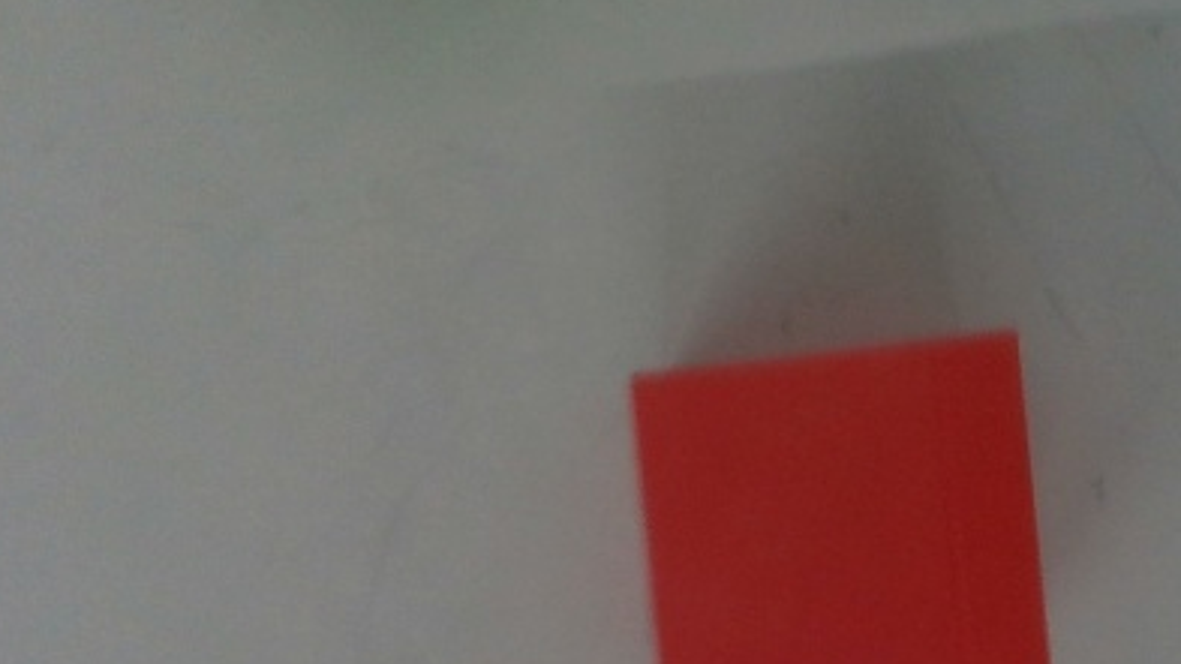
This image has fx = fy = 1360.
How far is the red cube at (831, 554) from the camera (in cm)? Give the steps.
Actual size ≈ 5.2 cm
Endpoints: (653, 572), (1035, 534)
Size in the image = √((1035 - 653)² + (572 - 534)²) = 384 px
Distance from the camera = focal length × actual size / size in the image = 1360 × 5.2 / 384 = 18.4 cm
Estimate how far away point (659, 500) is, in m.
0.180
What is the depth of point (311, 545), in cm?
22.3
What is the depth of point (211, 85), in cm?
22.2
